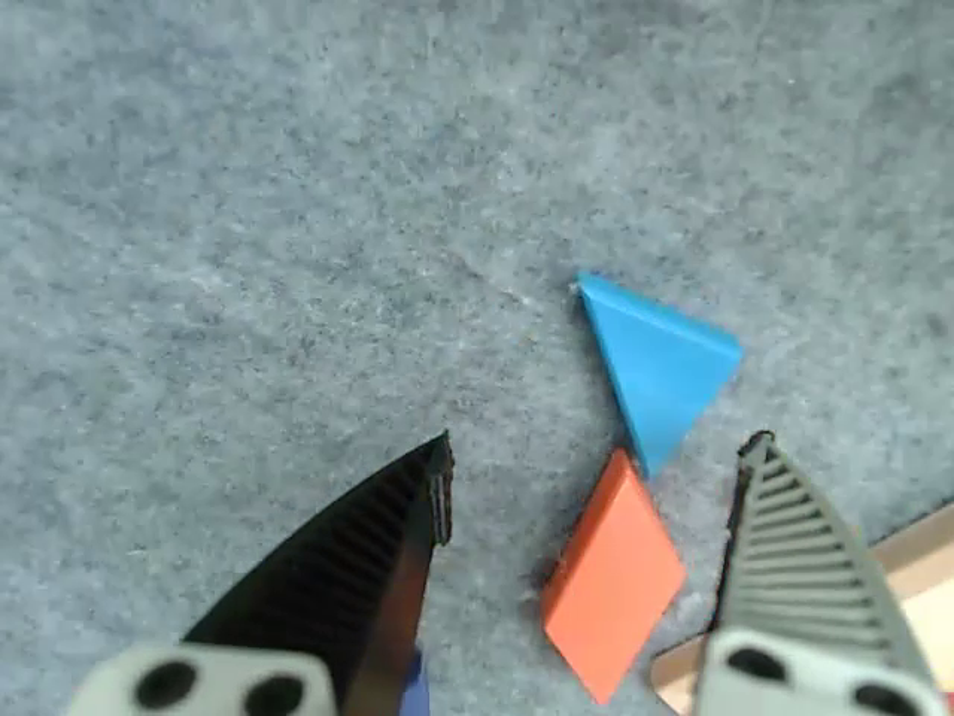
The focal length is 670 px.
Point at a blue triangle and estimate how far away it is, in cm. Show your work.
Pixel: (671, 361)
Endpoints: (609, 378), (731, 337)
Apparent span = √((731 - 609)² + (378 - 337)²) = 129 px
Actual span ≈ 2.4 cm
Depth = focal length × actual span / apparent span = 670 × 2.4 / 129 = 12.5 cm
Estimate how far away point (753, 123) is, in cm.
11.6
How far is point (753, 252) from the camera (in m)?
0.13
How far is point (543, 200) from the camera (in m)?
0.12
